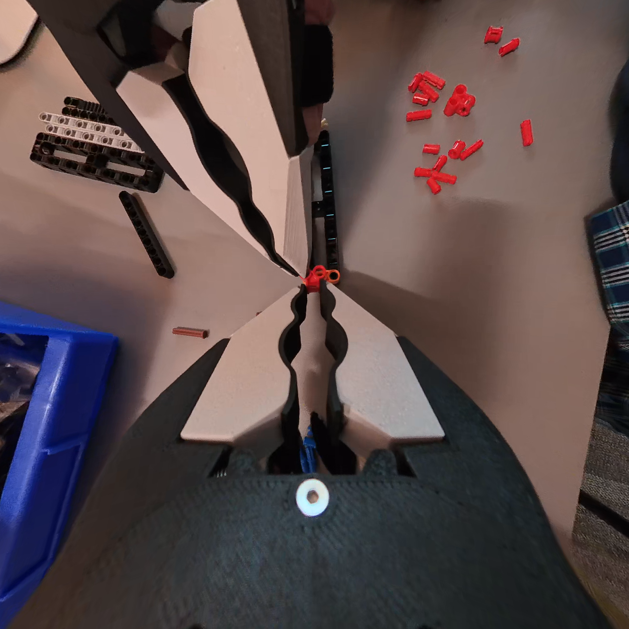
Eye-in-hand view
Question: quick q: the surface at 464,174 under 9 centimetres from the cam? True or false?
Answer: false

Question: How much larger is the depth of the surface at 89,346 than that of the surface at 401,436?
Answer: 8.4 centimetres

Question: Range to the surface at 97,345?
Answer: 15.2 centimetres

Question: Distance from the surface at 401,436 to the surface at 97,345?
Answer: 17.1 centimetres

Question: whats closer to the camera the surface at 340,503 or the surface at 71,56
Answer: the surface at 340,503

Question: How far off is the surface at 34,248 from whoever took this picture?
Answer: 20.4 centimetres

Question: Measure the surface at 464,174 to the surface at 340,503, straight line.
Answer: 19.8 centimetres

